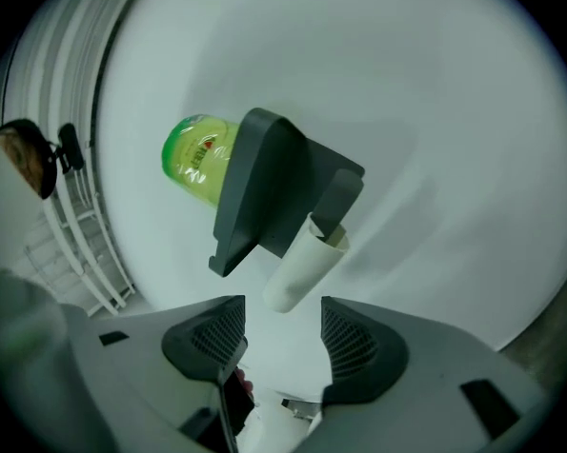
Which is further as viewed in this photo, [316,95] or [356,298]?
[356,298]

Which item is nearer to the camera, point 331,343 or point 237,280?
point 331,343

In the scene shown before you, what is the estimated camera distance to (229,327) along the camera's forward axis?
71 mm

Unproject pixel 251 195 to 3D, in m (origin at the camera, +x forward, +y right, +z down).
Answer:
(0.123, -0.029, -0.027)

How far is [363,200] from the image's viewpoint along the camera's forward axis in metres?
0.16

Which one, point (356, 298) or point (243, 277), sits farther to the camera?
point (243, 277)

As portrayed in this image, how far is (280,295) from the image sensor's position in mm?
126

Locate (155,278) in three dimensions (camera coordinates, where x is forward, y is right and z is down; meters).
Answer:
(0.608, -0.710, 0.291)

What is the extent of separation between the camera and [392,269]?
0.17 m

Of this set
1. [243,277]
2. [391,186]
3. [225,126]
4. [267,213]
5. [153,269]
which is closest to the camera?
[225,126]

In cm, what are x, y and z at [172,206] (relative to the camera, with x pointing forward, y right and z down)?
(29.0, -26.8, -4.7)

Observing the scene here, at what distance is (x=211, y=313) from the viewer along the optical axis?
6.0 cm

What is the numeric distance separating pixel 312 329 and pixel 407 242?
27.8cm

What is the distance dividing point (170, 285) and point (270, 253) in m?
0.63

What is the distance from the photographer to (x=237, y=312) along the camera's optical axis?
0.08 m

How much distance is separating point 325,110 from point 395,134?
0.269 ft

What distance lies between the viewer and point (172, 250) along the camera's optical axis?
1.212 feet

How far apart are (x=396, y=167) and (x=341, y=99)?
0.10 metres

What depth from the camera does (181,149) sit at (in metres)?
0.11

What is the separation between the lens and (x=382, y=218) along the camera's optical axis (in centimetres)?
15.6

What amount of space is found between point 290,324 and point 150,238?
564 mm

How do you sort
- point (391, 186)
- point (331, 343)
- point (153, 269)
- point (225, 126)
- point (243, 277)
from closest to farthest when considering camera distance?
point (331, 343)
point (225, 126)
point (391, 186)
point (243, 277)
point (153, 269)

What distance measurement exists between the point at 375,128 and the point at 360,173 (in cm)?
5.4
